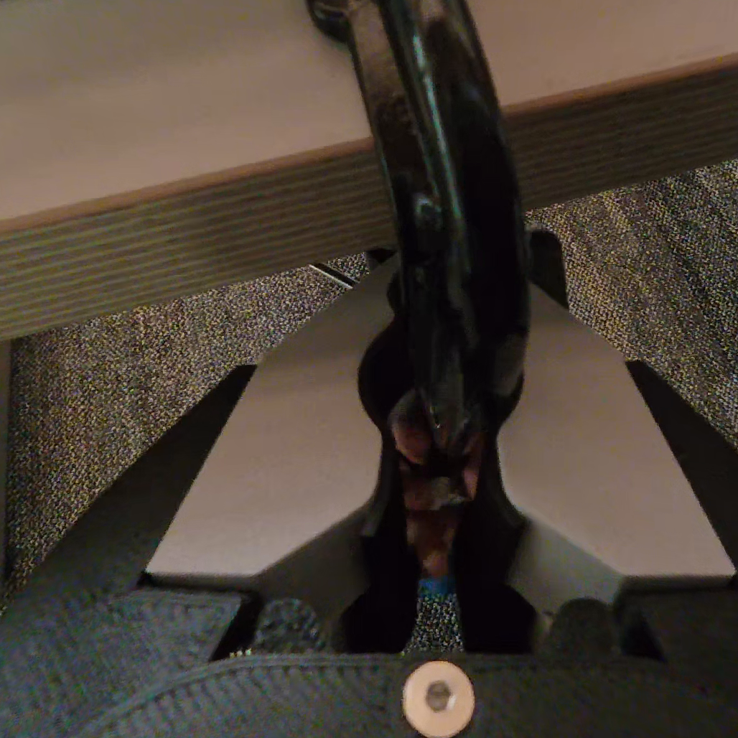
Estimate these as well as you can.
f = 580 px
the point at [548, 358] distance from viewpoint (mm) ... 93
the glossy black C-clamp located at [418, 39] depth from viewpoint (mm) ... 59
the point at [119, 172] depth (from camera) (mm) ... 85
distance the glossy black C-clamp located at [418, 39] to the point at [119, 172] (mm) ... 49
